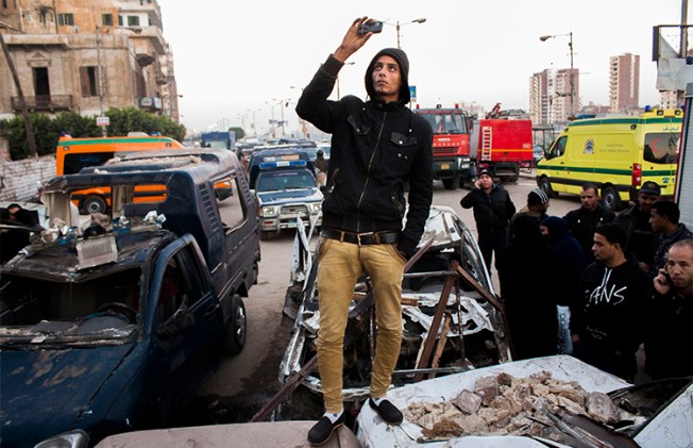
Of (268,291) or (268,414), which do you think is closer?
(268,414)

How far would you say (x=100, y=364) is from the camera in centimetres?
336

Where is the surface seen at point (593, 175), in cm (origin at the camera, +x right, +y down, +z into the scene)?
(739, -146, 1562)

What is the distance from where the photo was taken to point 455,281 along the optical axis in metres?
4.21

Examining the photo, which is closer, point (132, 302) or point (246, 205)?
point (132, 302)

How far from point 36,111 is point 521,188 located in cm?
4330

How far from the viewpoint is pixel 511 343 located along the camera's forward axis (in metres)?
4.31

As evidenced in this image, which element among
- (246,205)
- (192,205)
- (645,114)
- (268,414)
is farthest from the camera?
(645,114)

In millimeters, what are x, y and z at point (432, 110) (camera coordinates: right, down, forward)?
(3483, -4630, 21250)

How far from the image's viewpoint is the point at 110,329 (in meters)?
3.75

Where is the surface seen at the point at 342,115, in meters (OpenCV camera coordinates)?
(-0.02, -0.59, 2.83)

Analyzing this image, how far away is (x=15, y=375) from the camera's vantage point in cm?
326

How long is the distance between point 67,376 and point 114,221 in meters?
1.86

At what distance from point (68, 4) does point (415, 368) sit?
219ft

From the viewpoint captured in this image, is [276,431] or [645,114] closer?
[276,431]

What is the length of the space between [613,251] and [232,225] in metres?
4.70

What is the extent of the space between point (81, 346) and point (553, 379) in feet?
10.2

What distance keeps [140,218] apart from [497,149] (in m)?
20.3

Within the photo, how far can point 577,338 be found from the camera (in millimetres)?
4039

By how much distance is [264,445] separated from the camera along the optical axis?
2723mm

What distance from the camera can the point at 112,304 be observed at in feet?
13.5

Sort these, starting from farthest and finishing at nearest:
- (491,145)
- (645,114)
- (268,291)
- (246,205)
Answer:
(491,145), (645,114), (268,291), (246,205)

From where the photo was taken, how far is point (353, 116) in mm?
2789
